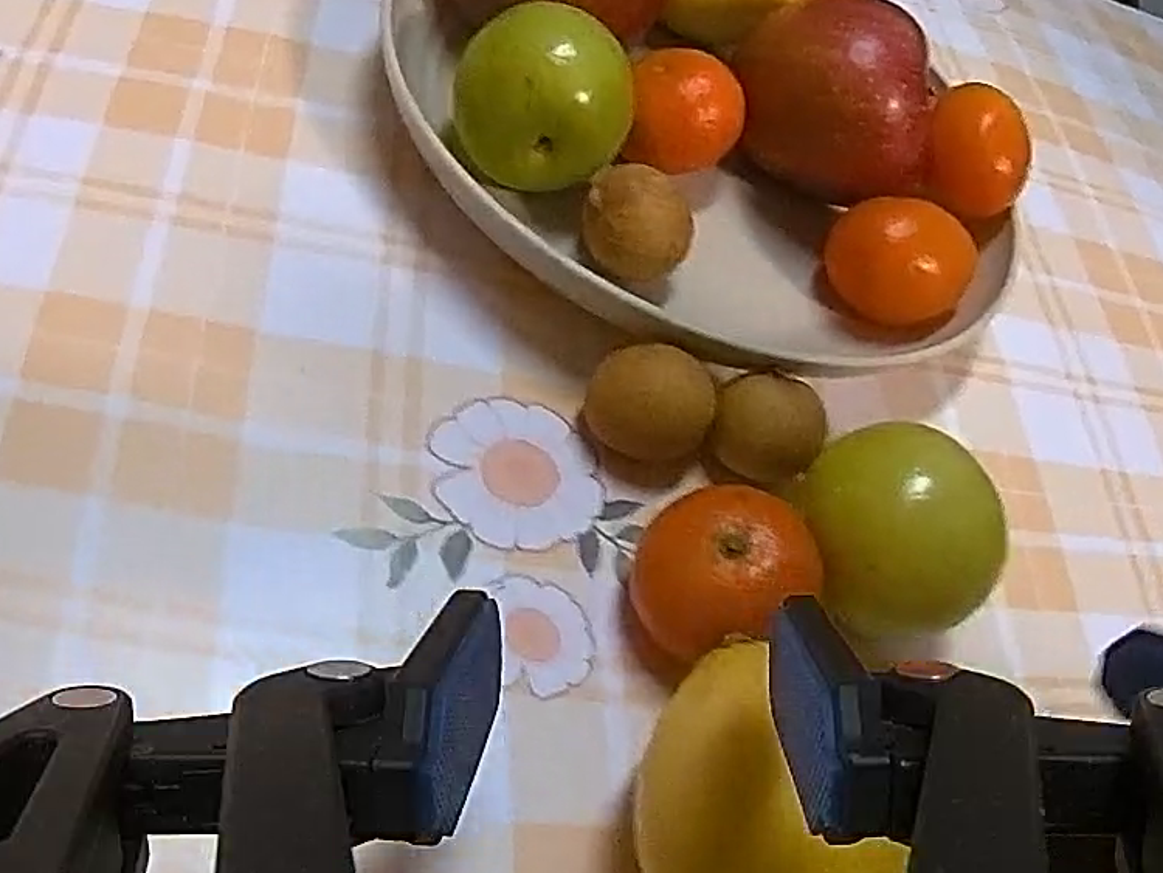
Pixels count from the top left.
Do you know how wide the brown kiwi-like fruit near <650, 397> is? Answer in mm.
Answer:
About 28 millimetres across.
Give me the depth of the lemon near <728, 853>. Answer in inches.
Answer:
6.4 inches.
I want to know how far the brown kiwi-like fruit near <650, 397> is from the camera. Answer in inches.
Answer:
It's roughly 9.7 inches from the lens.
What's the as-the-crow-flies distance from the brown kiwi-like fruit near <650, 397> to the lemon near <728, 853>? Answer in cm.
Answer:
That's roughly 10.8 centimetres.
